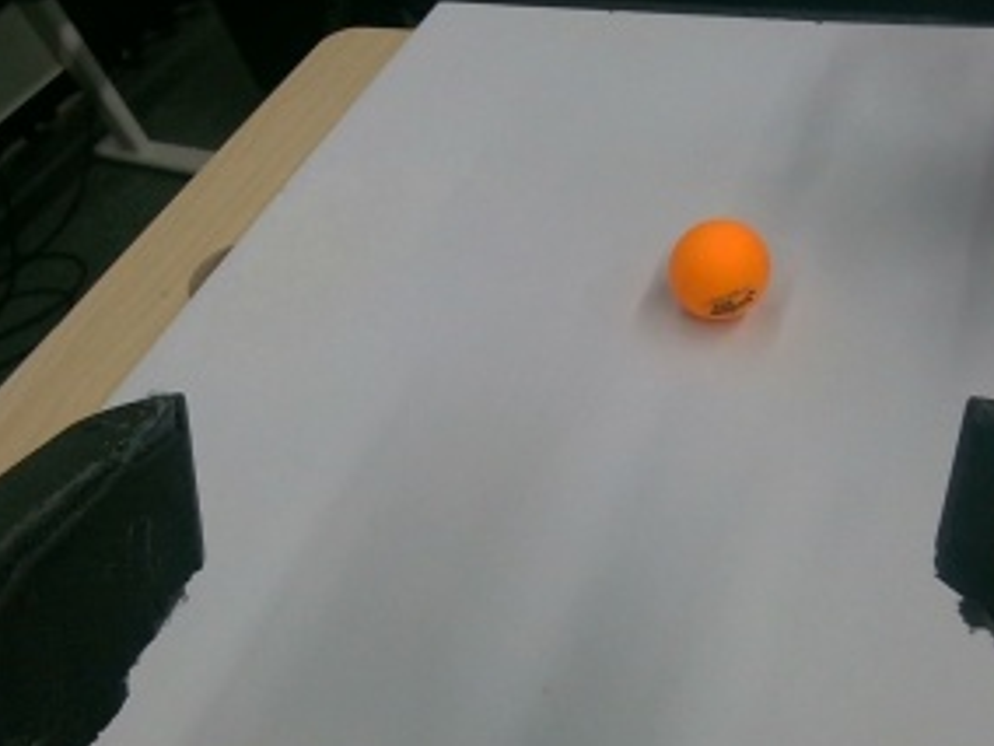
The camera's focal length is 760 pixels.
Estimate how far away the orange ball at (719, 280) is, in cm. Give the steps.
Real size ≈ 3.9 cm
Edges: (719, 218), (719, 320)
Apparent size = 320 - 218 = 102 px
Depth = focal length × real size / apparent size = 760 × 3.9 / 102 = 29.1 cm
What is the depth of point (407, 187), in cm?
41.0
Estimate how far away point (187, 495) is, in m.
0.08
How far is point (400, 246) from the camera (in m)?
0.38
